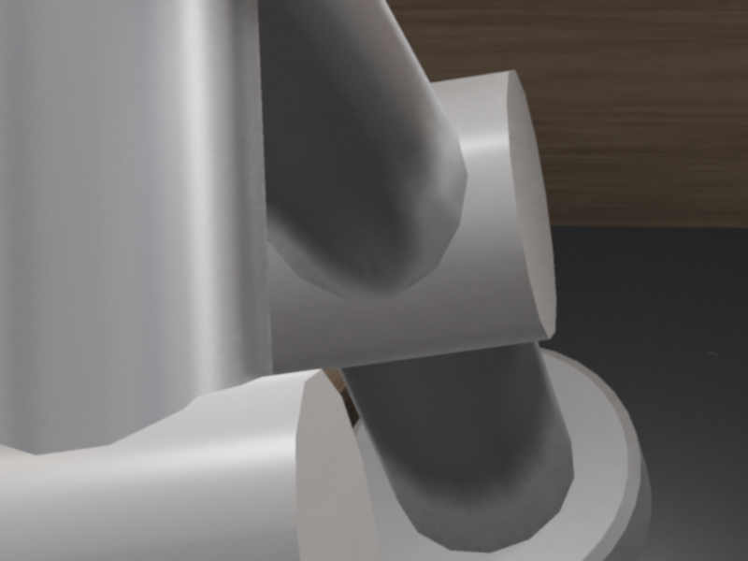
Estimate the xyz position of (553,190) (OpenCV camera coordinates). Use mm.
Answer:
(69, -35, 1150)

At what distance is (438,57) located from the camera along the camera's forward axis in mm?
1085

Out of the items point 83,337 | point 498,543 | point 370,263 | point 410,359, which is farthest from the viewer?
point 498,543

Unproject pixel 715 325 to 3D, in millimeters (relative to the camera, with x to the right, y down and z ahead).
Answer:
(129, 17, 1131)

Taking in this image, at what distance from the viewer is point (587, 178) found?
113.9 cm

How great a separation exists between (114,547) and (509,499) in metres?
0.484

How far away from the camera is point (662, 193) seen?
114.0 centimetres

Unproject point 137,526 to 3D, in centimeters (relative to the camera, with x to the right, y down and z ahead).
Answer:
(-4.4, 4.6, 56.3)

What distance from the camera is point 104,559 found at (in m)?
0.561

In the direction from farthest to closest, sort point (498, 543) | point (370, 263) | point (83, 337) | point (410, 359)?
point (498, 543)
point (410, 359)
point (370, 263)
point (83, 337)

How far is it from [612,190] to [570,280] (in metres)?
0.040

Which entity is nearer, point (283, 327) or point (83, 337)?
point (83, 337)

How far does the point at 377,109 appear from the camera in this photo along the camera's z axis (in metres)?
0.790

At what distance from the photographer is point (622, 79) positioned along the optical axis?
1.080 metres

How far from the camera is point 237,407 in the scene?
57.9 cm

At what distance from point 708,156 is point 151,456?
57.4 cm

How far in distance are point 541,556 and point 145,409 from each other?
1.614 feet

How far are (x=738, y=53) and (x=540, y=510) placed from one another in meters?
0.175

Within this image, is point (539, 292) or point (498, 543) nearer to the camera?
point (539, 292)

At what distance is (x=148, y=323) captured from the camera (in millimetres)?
585

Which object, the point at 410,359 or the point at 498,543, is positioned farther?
the point at 498,543

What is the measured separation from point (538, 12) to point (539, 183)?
10.7 centimetres

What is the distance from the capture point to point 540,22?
1057mm
